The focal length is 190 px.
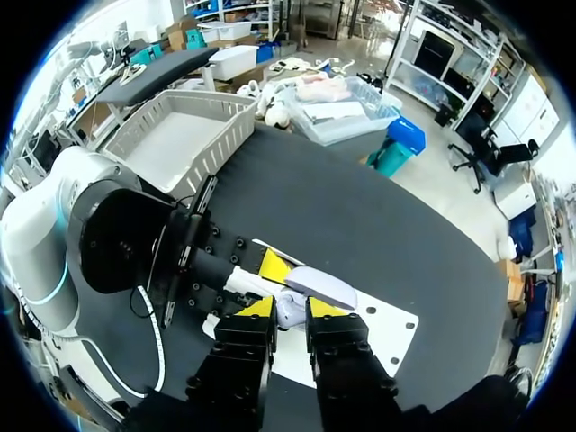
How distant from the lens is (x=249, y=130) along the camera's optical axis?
350mm

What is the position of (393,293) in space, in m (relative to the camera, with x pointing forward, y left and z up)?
(0.257, -0.161, -0.108)

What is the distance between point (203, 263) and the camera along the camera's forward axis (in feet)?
0.862

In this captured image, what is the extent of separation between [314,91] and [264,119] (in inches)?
9.80

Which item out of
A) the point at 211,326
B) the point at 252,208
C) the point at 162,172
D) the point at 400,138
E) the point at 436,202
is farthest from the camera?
the point at 436,202

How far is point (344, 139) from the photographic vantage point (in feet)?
1.784

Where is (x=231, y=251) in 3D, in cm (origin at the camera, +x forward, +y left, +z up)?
(12.6, 4.2, -1.8)

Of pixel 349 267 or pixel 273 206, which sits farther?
pixel 273 206

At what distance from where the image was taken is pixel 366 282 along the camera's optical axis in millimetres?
263

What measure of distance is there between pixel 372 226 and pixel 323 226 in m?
0.085

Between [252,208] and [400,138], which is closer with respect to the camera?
[252,208]

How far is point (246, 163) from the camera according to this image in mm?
337

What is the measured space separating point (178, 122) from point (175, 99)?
0.076m

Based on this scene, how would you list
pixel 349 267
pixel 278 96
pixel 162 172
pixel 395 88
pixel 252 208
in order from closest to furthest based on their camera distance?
1. pixel 349 267
2. pixel 252 208
3. pixel 162 172
4. pixel 278 96
5. pixel 395 88

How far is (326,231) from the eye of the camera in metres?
0.291

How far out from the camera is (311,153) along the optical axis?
0.351 metres

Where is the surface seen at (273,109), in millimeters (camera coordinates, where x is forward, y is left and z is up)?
(679, 78, 484)

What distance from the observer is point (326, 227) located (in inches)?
11.58

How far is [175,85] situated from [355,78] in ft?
8.643

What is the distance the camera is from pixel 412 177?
1.342 meters

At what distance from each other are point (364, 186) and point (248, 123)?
0.255 m

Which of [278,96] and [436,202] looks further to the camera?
[436,202]

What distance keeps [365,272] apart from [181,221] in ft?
0.835
